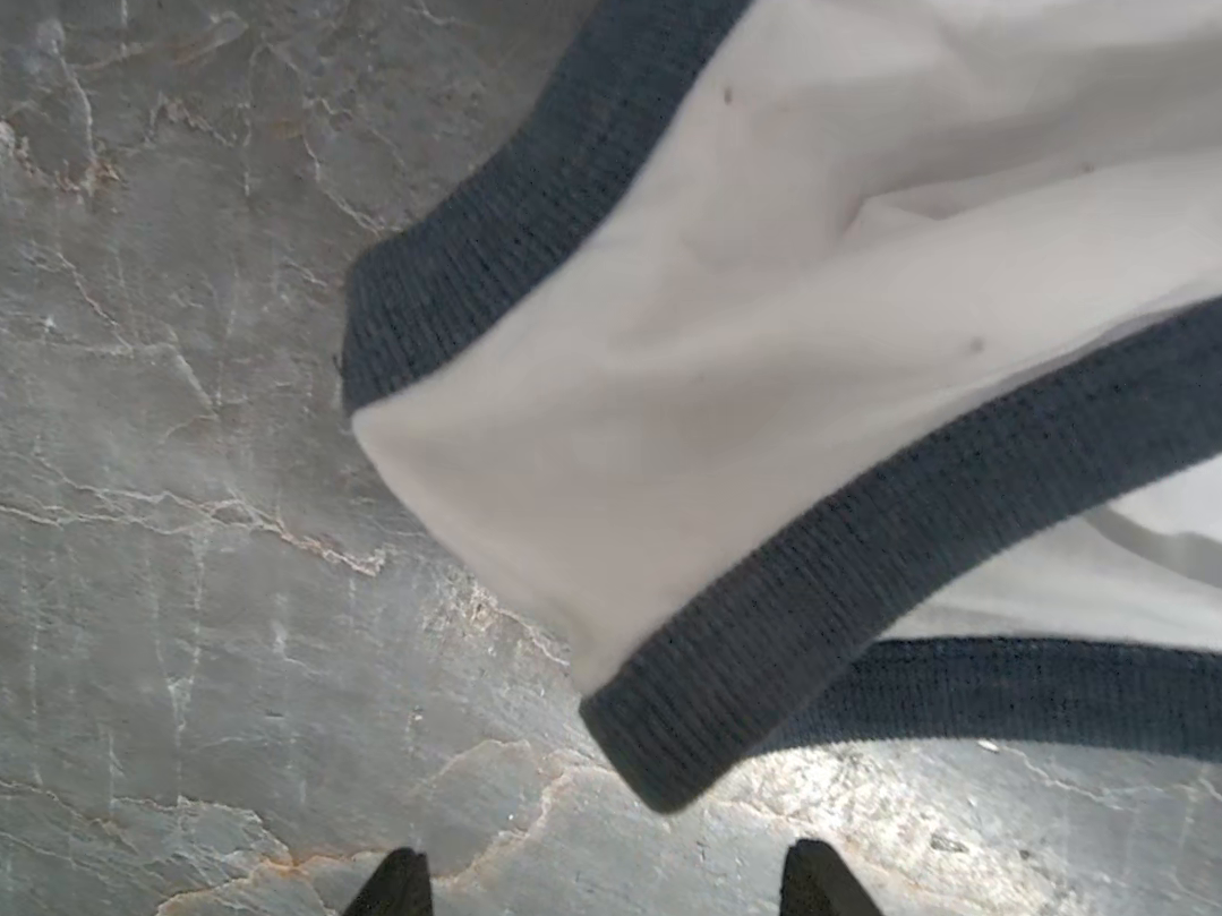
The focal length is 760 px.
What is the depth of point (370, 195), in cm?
12.8
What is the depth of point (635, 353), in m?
0.120
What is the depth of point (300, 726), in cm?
14.9
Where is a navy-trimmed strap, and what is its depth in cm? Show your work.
Location: (452, 272)
Opposite edges: (554, 71), (649, 155)
Apparent span = √((649 - 554)² + (155 - 71)²) = 127 px
Actual span ≈ 1.9 cm
Depth = focal length · actual span / apparent span = 760 · 1.9 / 127 = 11.4 cm
